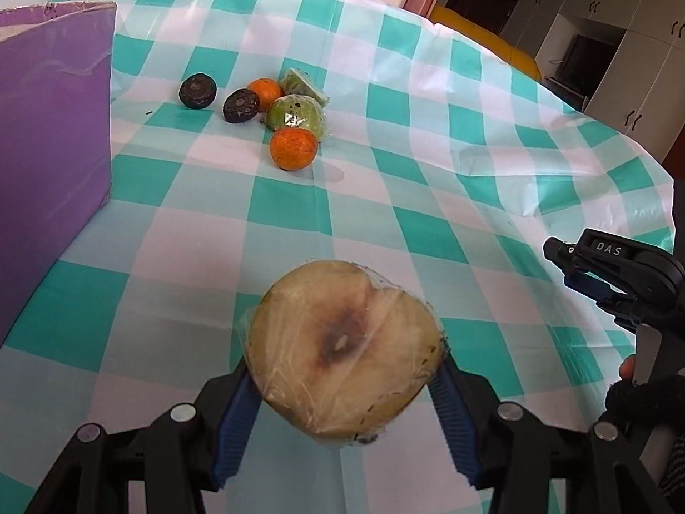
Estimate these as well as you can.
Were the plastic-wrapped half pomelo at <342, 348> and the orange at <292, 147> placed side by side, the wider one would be the plastic-wrapped half pomelo.
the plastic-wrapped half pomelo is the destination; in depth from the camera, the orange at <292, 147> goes closer
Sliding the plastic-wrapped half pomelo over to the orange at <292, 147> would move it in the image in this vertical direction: up.
